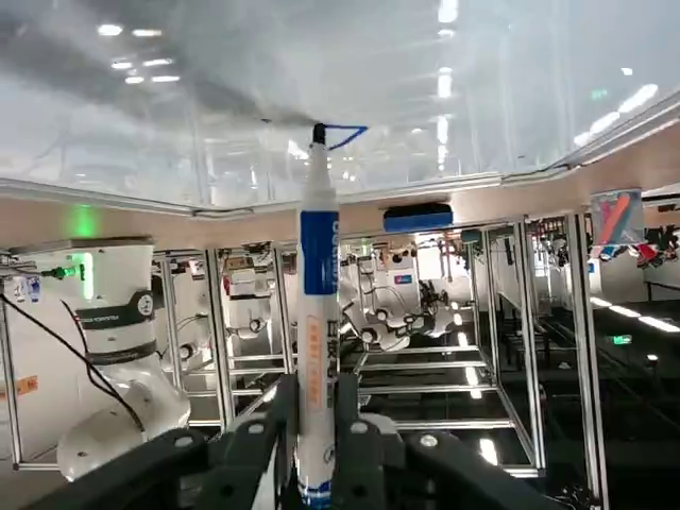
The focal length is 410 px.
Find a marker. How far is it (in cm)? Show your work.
Location: (317, 222)
Edges: (298, 316), (338, 316)
Apparent span = 338 − 298 = 40 px
True span ≈ 1.3 cm
Depth = focal length × true span ÷ apparent span = 410 × 1.3 ÷ 40 = 13.3 cm
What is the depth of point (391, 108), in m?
0.14
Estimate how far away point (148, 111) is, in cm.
12.0
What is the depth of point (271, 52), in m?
0.09
